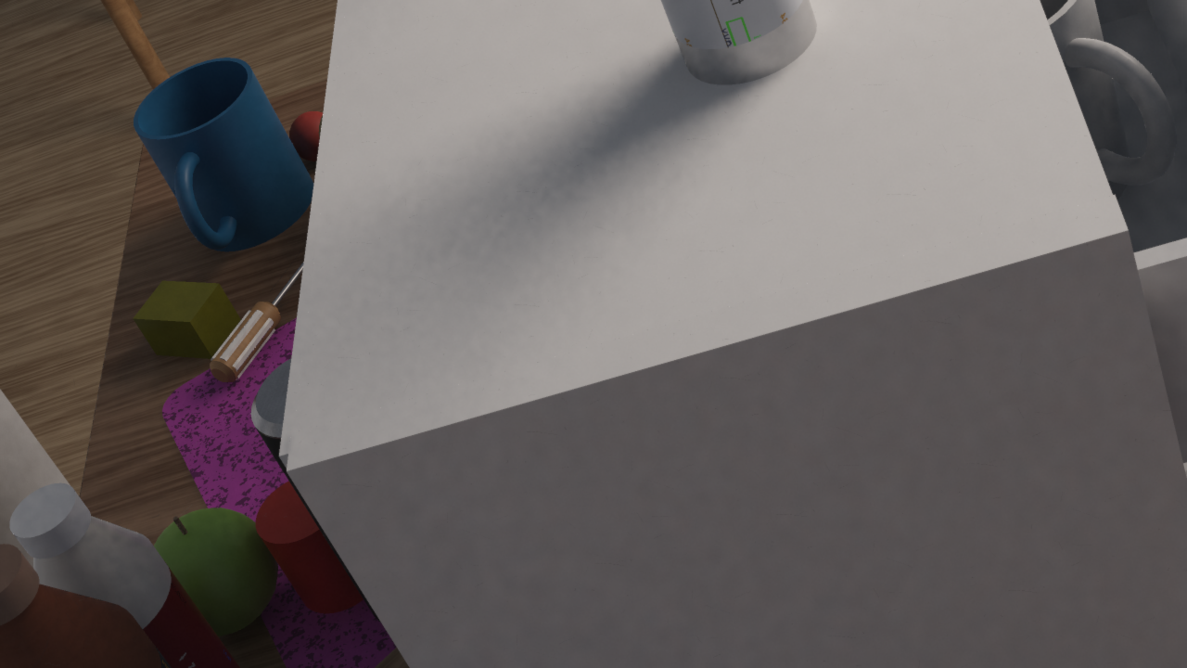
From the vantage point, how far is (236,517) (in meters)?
0.96

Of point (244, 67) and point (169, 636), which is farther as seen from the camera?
point (244, 67)

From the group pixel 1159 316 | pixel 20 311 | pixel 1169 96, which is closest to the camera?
pixel 1159 316

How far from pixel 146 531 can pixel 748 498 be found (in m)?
0.51

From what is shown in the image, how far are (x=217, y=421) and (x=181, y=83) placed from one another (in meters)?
0.23

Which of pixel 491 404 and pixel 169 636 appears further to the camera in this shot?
pixel 169 636

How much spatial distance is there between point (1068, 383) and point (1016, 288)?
1.64 inches

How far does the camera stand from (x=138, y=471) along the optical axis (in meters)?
1.10

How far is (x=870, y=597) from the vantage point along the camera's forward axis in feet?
2.18

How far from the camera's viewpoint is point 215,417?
43.62 inches

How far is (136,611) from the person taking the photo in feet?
2.82

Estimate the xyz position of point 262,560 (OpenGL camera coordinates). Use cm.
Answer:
(-15.3, -10.5, -95.6)

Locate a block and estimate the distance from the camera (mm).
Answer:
(186, 319), 1135 mm

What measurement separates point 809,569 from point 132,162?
89.89 inches

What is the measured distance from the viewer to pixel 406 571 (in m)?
0.65

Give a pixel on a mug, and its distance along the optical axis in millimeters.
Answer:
(224,157), 1182 millimeters

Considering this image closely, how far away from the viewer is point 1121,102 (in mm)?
809

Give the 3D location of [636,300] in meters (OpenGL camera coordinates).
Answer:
(0.013, 0.010, -0.625)

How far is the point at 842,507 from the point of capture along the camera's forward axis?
0.64 m
